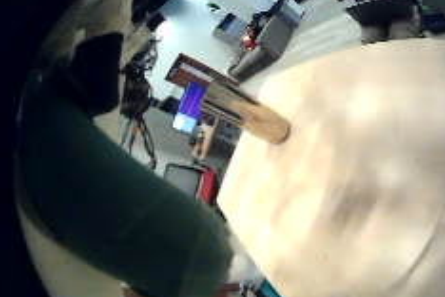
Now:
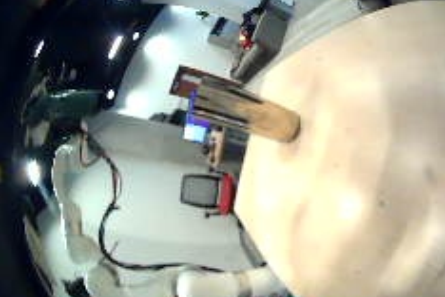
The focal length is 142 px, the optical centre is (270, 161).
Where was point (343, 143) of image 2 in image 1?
[326, 153]
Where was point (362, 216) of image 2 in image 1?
[336, 216]
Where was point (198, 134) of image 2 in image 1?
[188, 125]
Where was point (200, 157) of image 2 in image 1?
[186, 148]
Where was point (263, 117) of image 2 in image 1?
[257, 118]
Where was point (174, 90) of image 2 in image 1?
[170, 77]
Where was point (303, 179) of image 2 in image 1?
[287, 181]
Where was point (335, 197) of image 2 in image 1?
[314, 198]
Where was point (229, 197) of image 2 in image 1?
[211, 190]
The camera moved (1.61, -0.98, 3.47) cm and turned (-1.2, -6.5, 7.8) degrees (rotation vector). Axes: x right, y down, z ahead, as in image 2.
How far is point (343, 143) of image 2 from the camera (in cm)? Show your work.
In image 1: (326, 153)
Lens distortion: too large to triangulate
Estimated depth ≈ 27.2 cm
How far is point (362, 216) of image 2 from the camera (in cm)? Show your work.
In image 1: (336, 216)
Lens distortion: too large to triangulate
Estimated depth ≈ 20.9 cm
